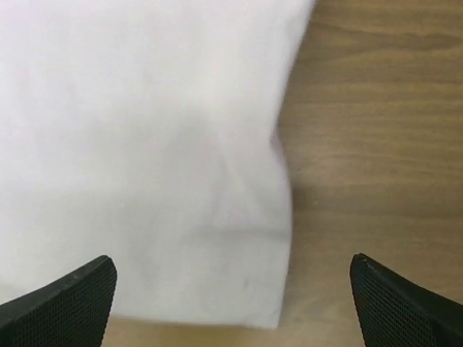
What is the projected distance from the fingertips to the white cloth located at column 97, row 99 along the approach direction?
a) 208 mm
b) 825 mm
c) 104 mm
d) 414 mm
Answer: c
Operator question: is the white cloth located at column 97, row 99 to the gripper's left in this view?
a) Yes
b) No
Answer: a
